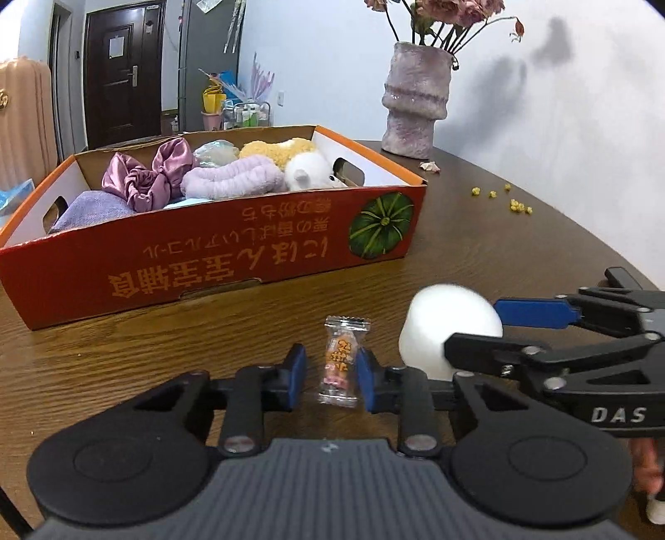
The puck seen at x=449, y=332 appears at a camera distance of 15 cm.
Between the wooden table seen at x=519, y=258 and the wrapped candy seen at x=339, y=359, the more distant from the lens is the wooden table.
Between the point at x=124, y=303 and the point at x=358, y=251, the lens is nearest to the point at x=124, y=303.
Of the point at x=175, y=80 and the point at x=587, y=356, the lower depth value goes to the point at x=587, y=356.
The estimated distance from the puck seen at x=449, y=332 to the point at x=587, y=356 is 8 cm.
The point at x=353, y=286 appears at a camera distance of 23 cm.
